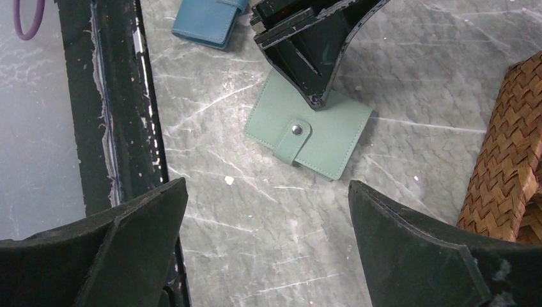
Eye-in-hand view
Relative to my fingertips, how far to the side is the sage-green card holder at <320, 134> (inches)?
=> right by 1.9 in
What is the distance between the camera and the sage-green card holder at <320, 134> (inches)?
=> 10.3 in
